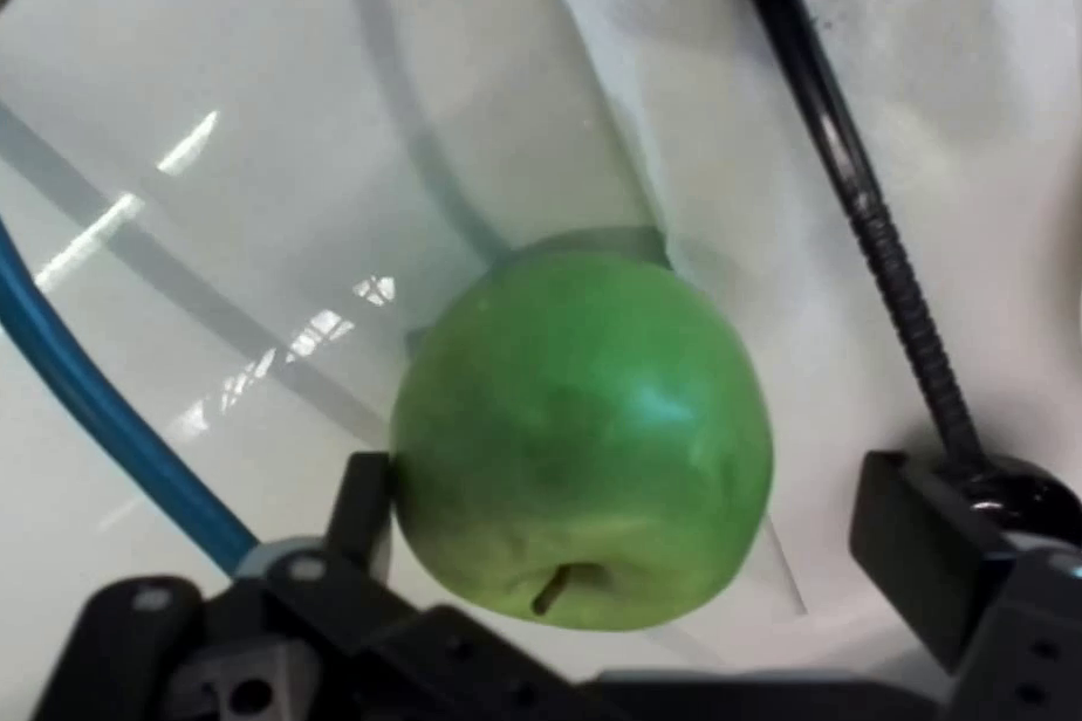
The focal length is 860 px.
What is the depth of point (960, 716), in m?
0.08
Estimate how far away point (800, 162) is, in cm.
16.3
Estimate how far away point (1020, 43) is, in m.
0.15
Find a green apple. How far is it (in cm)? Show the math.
Location: (581, 437)
Edges: (393, 431), (771, 449)
Apparent size = sqrt((771 - 393)^2 + (449 - 431)^2) = 378 px
Physical size: about 6.6 cm
Distance = focal length * physical size / apparent size = 860 * 6.6 / 378 = 15.0 cm
